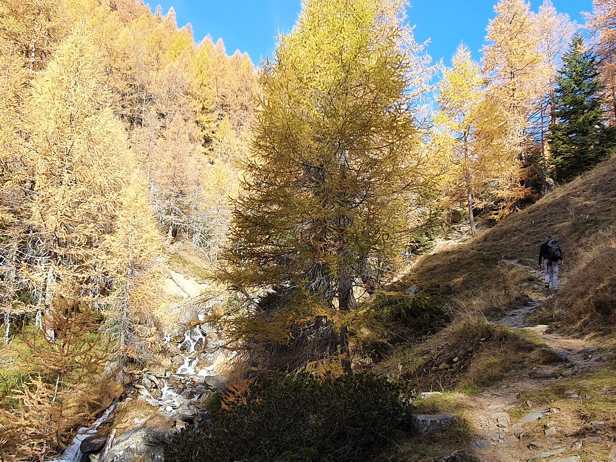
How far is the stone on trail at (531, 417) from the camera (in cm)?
421.7
